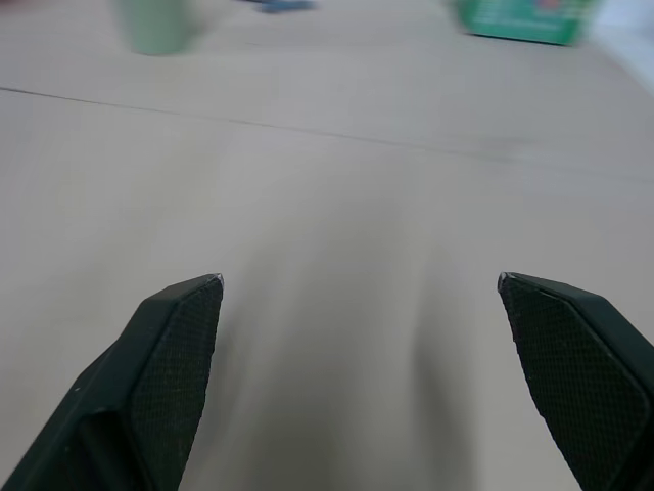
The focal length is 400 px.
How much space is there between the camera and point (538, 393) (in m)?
0.083

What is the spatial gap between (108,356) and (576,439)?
0.081 meters

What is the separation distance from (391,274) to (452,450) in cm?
7.1

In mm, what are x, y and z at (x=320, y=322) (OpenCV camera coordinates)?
(-1, 30, 154)

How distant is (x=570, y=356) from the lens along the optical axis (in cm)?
7.3

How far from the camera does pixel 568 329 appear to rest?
74mm

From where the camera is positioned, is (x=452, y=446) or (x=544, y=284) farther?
(x=452, y=446)

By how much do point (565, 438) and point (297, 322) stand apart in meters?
0.096

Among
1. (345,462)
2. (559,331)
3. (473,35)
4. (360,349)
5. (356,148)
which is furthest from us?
(473,35)

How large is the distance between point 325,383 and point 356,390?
0.035 feet

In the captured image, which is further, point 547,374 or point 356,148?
point 356,148

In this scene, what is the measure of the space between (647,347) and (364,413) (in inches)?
3.40

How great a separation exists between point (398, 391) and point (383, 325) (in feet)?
0.085

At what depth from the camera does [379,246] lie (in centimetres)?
18.4

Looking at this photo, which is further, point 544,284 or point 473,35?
point 473,35

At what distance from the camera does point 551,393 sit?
0.257 ft

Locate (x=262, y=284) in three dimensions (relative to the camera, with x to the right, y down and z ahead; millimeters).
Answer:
(-24, 16, 163)

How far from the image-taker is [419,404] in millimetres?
135

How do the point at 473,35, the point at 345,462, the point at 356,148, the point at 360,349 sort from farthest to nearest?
the point at 473,35, the point at 356,148, the point at 360,349, the point at 345,462

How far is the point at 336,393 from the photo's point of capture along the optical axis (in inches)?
5.31

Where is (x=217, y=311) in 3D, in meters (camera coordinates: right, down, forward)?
(-0.025, 0.016, 0.097)

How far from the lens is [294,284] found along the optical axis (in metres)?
0.165

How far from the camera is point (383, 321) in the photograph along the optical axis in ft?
0.513
